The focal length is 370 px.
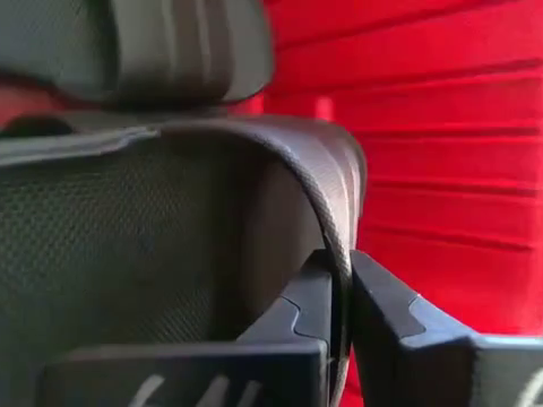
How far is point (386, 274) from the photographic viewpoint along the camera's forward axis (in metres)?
0.084

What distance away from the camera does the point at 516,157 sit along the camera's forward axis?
216 mm

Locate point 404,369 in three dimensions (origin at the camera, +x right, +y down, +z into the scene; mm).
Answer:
(21, 26, 54)

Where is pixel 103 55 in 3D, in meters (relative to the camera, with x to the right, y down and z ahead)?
(-0.083, -0.074, 0.191)

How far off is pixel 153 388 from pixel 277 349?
1.3 cm

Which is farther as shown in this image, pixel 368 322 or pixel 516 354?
pixel 368 322

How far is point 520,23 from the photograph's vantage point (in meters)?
0.203

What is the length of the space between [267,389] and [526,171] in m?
0.240

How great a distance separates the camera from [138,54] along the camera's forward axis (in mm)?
194

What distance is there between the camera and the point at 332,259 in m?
0.088

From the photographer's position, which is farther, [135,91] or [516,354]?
[135,91]

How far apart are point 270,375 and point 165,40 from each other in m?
0.206

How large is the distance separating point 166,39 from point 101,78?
40 millimetres

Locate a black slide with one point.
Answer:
(108, 215)

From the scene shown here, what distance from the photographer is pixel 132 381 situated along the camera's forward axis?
37mm

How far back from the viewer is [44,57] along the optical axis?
178 mm

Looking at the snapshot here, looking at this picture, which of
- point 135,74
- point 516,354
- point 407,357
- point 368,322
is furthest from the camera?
point 135,74

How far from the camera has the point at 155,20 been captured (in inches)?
7.83
